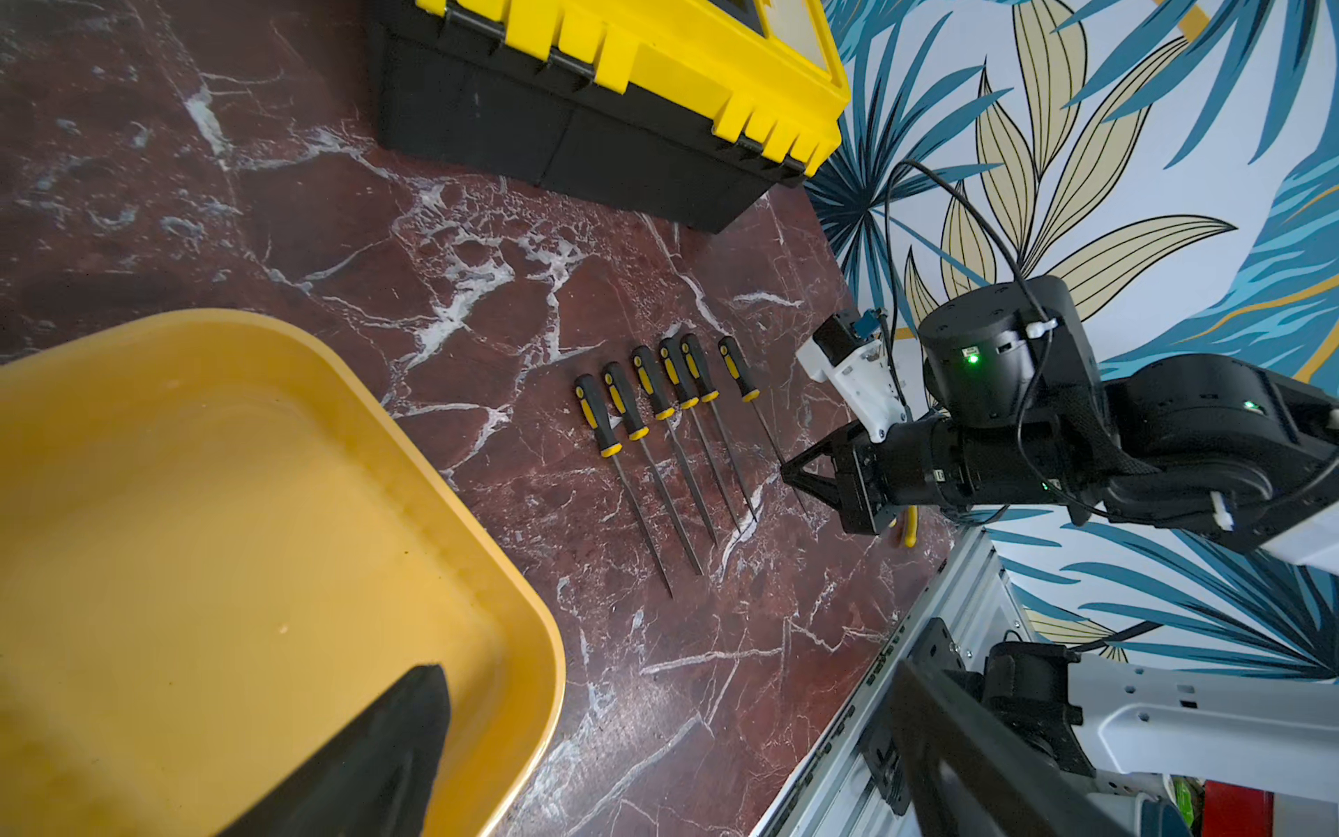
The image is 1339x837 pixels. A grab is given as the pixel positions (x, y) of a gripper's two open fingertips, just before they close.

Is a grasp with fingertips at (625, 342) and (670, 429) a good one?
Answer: Yes

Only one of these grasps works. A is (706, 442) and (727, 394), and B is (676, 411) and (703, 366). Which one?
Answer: B

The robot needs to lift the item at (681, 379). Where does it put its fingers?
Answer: [[649, 345], [713, 405]]

